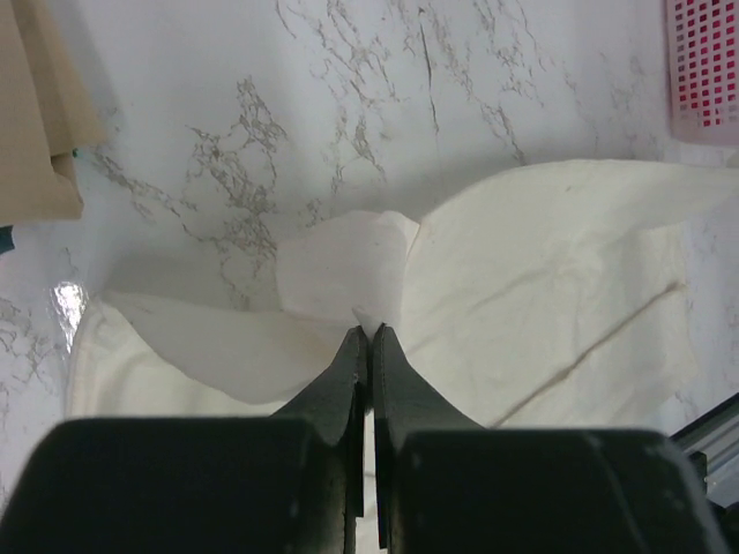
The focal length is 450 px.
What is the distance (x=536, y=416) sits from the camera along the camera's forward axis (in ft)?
1.568

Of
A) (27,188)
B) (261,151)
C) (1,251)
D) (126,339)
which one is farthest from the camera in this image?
(261,151)

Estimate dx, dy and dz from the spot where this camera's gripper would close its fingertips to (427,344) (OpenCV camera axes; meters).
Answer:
(0.048, 0.040, 0.253)

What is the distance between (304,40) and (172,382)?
0.260 metres

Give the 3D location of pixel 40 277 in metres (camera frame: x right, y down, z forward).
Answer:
(-0.202, -0.001, 0.270)

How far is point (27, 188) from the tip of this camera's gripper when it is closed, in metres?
0.149

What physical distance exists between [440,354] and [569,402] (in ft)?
0.634

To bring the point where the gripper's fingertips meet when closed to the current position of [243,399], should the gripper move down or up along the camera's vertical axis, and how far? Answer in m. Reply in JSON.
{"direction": "down", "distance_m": 0.068}

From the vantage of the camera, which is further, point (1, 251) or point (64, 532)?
point (1, 251)

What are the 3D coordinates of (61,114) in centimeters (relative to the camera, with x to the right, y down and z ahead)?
(-14.2, -7.4, 20.2)

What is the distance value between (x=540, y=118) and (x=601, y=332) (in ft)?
0.820

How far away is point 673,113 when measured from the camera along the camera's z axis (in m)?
0.520

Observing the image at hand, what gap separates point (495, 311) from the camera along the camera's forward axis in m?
0.435

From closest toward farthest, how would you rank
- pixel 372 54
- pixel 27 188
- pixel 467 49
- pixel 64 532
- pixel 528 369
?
pixel 64 532, pixel 27 188, pixel 372 54, pixel 467 49, pixel 528 369

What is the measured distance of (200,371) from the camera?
0.312 meters

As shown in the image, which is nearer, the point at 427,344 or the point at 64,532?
the point at 64,532

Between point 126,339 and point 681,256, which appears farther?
point 681,256

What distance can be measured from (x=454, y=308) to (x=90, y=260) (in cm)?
28.5

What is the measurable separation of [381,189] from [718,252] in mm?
522

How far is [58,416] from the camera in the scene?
28.2 centimetres

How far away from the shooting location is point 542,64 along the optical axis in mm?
429

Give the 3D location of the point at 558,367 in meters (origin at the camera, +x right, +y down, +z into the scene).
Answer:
(0.197, 0.096, 0.487)

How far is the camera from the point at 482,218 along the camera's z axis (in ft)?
1.350

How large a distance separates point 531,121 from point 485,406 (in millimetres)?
280

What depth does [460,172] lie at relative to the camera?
40.0cm

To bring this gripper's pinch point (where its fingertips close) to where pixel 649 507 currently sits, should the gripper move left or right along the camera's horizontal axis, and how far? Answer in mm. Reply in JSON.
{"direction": "right", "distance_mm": 21}

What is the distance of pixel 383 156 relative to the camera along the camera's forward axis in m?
0.364
